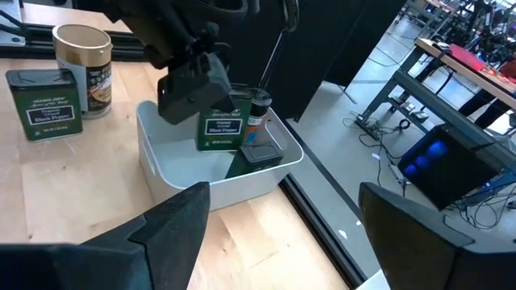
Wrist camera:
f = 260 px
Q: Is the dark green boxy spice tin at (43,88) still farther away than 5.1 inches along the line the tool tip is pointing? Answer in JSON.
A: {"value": true}
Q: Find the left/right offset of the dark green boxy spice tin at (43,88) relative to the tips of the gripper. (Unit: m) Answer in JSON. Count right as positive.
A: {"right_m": -0.244}
